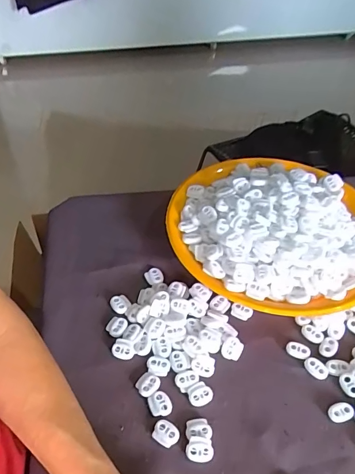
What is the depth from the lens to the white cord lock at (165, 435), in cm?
33.0
